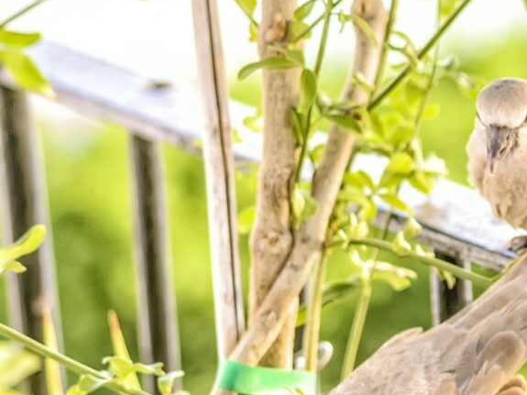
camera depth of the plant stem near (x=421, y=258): 84 centimetres
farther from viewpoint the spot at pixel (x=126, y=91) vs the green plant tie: the spot at pixel (x=126, y=91)
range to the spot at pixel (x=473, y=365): 84 centimetres
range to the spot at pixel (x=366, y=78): 88 centimetres
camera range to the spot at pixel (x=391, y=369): 84 centimetres
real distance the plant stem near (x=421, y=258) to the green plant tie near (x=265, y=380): 11 centimetres
